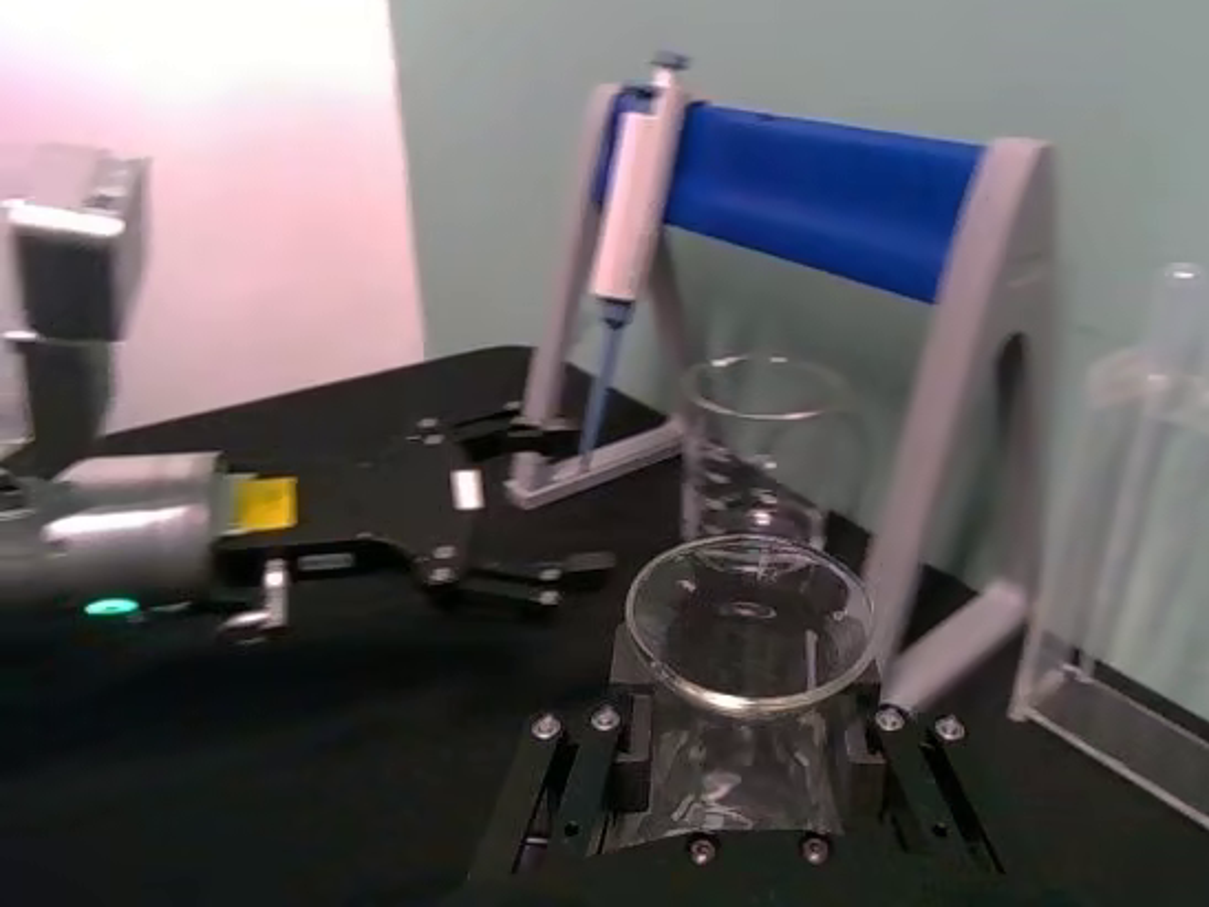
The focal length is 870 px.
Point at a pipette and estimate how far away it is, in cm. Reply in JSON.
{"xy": [640, 179], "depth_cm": 48.0}
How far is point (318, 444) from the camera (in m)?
0.656
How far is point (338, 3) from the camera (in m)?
0.904
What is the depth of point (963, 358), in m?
0.357
